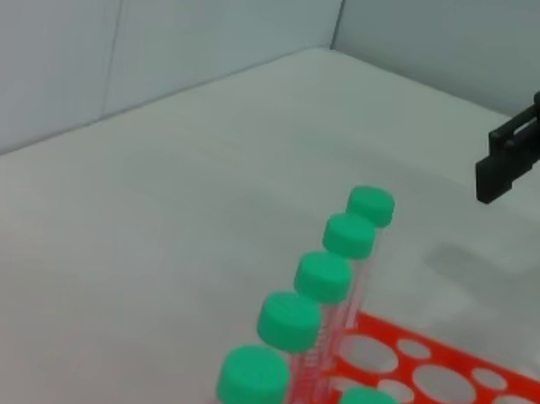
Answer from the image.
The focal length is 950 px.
Width-wise, one of the tube caps comes in at 2 centimetres.
